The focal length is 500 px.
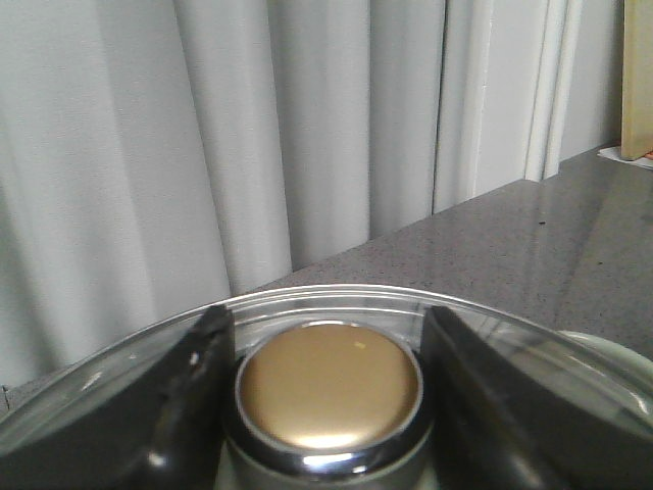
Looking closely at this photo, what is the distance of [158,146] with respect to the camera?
1.286ft

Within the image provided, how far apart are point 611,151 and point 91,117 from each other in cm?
83.4

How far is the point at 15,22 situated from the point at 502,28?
0.508m

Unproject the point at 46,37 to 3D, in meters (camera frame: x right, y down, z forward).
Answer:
(-0.181, -0.121, 0.328)

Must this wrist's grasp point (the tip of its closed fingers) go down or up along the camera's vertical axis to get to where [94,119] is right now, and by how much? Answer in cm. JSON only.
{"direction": "up", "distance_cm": 10.7}

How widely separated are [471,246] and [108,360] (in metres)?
0.449

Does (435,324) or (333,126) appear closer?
(435,324)

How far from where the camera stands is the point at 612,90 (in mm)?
860

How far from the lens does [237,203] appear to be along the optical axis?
18.87 inches

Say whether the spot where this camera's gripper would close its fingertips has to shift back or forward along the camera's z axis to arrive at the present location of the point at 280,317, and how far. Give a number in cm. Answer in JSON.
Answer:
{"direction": "forward", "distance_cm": 10.8}

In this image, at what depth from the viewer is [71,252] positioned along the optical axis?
396 millimetres

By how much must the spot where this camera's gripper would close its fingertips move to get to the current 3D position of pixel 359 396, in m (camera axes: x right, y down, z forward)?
(0.006, -0.001, -0.023)

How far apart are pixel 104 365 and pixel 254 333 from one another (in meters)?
0.058

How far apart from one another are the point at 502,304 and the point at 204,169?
0.960 ft

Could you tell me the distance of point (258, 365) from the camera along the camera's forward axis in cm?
10.0

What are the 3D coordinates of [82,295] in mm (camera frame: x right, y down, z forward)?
(-201, 58, 416)

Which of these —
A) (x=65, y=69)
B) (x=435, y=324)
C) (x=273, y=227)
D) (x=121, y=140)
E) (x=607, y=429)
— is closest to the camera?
(x=607, y=429)

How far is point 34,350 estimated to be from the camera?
0.411m

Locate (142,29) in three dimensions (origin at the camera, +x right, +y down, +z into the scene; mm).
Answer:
(-129, -136, 354)

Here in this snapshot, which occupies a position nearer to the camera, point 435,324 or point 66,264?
point 435,324

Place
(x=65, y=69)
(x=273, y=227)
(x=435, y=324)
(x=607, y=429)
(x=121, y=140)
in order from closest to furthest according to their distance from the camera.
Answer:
(x=607, y=429) < (x=435, y=324) < (x=65, y=69) < (x=121, y=140) < (x=273, y=227)

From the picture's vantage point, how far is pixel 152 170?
39.6 centimetres

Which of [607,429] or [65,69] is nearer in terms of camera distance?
[607,429]

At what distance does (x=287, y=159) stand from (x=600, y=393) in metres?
0.383

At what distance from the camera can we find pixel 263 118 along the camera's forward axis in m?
0.452

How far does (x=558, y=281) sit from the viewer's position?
0.498 metres

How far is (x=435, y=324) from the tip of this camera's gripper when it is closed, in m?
0.029
